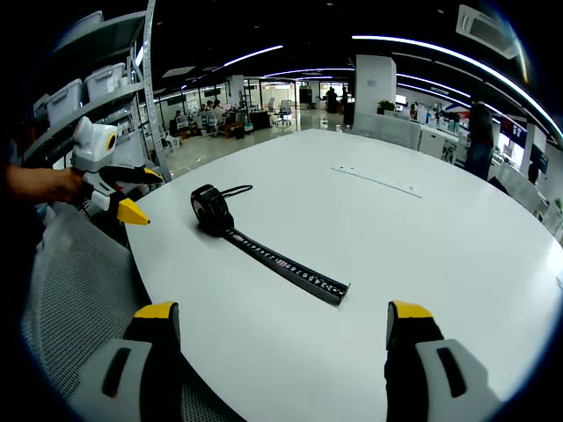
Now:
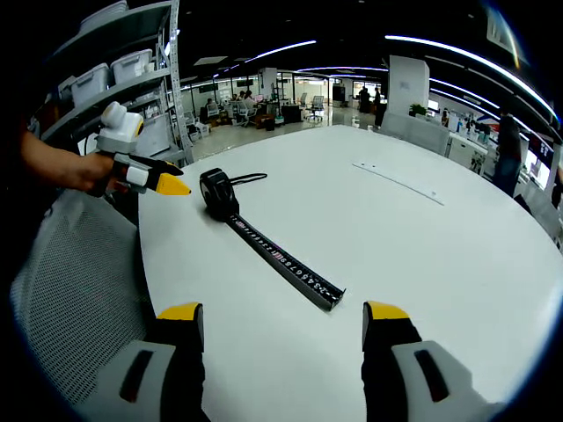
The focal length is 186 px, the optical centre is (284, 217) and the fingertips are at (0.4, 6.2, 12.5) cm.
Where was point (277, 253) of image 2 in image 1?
[280, 261]
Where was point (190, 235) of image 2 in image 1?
[189, 253]
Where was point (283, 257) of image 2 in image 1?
[287, 263]
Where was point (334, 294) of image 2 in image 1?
[341, 289]
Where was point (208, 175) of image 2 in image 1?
[200, 192]
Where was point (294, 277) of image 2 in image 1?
[301, 280]
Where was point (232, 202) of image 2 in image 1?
[227, 217]
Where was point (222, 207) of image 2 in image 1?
[217, 223]
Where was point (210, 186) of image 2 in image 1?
[205, 203]
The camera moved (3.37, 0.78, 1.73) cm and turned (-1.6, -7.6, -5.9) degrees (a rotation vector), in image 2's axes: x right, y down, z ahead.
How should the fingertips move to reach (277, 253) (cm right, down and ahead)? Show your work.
Match in image 1: (280, 261)
Lens distortion: small
With the camera's turn undone = (280, 261) rotated by (1.6, 7.6, 5.9) degrees = (300, 256)
Parallax in x = 300 - 277 = 23 px
Pixels from centre = 300 - 284 = 16 px
Depth = (focal length * move right - pixels from centre * move ahead) / parallax = (186 * 3.37 - 16 * 1.73) / 23 = (626.82 - 27.68) / 23 = 599.14 / 23 = 26.0 cm
Right of the camera = (x - centre x) * depth / focal length = (277 - 284) * 26.0 / 186 = -1.0 cm
Down from the camera = (y - centre y) * depth / focal length = (253 - 217) * 26.0 / 186 = 5.0 cm
Offset = (right, down, depth) - fingertips = (-1.0, 5.0, 26.0) - (0.4, 6.2, 12.5) = (-1.4, -1.2, 13.5) cm
Would the fingertips close on that exact spot? no
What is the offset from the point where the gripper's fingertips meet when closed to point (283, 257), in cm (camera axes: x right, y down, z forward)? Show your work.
Match in image 1: (287, 263)
Lens distortion: small
With the camera's turn undone = (287, 263) rotated by (1.6, 7.6, 5.9) degrees = (307, 259)
Parallax in x = 307 - 283 = 24 px
Pixels from centre = 307 - 284 = 23 px
Depth = (focal length * move right - pixels from centre * move ahead) / parallax = (186 * 3.37 - 23 * 1.73) / 24 = (626.82 - 39.79) / 24 = 587.03 / 24 = 24.5 cm
Right of the camera = (x - centre x) * depth / focal length = (283 - 284) * 24.5 / 186 = -0.1 cm
Down from the camera = (y - centre y) * depth / focal length = (257 - 217) * 24.5 / 186 = 5.3 cm
Offset = (right, down, depth) - fingertips = (-0.1, 5.3, 24.5) - (0.4, 6.2, 12.5) = (-0.5, -0.9, 12.0) cm
Would the fingertips close on that exact spot? no
